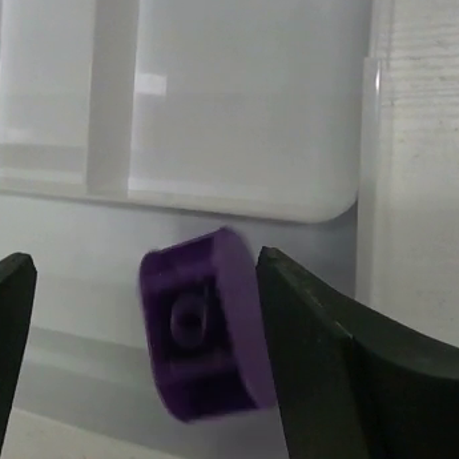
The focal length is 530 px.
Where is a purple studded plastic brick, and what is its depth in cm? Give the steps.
Location: (197, 284)
Endpoints: (191, 239), (218, 414)
Apparent size = sqrt((218 - 191)^2 + (414 - 239)^2) = 177 px
Physical size ≈ 5.9 cm
Depth = focal length * physical size / apparent size = 530 * 5.9 / 177 = 17.7 cm
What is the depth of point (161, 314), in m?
0.180
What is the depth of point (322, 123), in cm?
19.2
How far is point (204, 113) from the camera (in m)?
0.213
